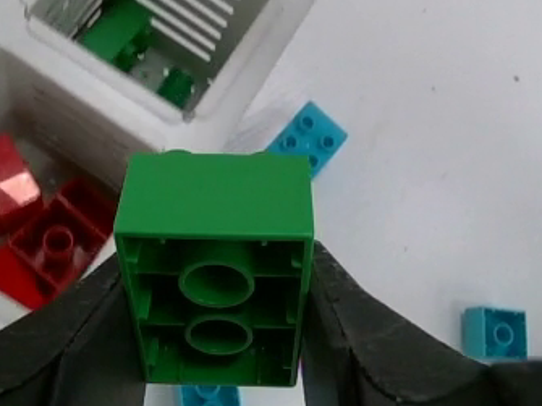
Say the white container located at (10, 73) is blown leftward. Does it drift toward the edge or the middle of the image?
the edge

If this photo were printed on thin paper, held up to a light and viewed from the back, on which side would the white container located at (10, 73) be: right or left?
right

